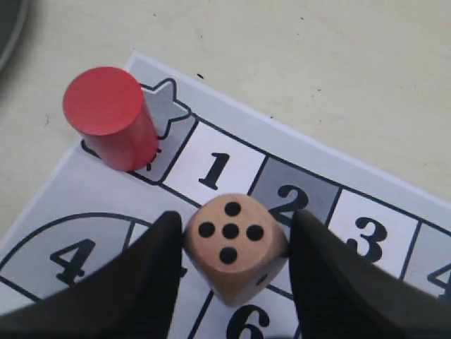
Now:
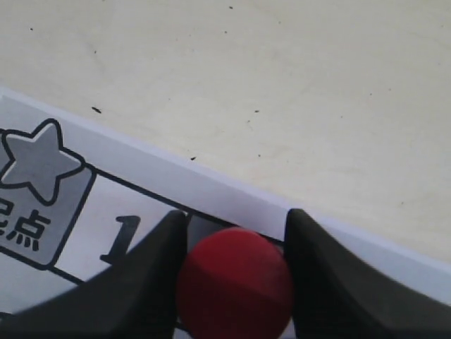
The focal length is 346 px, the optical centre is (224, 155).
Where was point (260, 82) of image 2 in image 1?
[322, 71]
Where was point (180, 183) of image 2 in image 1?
[260, 133]
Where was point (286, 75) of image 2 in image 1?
[341, 67]
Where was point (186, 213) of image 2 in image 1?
[264, 155]
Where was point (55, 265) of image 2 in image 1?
[163, 182]
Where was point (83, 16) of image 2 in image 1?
[195, 12]
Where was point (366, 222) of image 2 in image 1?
[399, 175]
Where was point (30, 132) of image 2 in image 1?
[153, 86]
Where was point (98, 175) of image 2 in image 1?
[200, 122]
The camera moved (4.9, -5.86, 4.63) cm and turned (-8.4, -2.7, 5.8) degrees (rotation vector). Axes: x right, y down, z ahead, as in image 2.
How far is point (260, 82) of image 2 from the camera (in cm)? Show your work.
Match in image 1: (322, 71)
Lens distortion: small
Corrected for the turn = (322, 71) rotated by (8.4, 2.7, -5.8) degrees = (333, 2)
Shift in y = 2 - 82 = -80 px
Pixels from centre = 2 - 155 = -153 px
Depth = (focal length * move down - pixels from centre * move ahead) / shift = (346 * (-5.86) - (-153) * 4.63) / (-80) = (-2027.56 - (-708.39)) / (-80) = -1319.17 / (-80) = 16.5 cm
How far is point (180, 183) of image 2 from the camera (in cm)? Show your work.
Match in image 1: (260, 133)
Lens distortion: small
Corrected for the turn = (260, 133) rotated by (8.4, 2.7, -5.8) degrees = (272, 76)
Shift in y = 76 - 183 = -107 px
Pixels from centre = 76 - 155 = -79 px
Depth = (focal length * move down - pixels from centre * move ahead) / shift = (346 * (-5.86) - (-79) * 4.63) / (-107) = (-2027.56 - (-365.77)) / (-107) = -1661.79 / (-107) = 15.5 cm
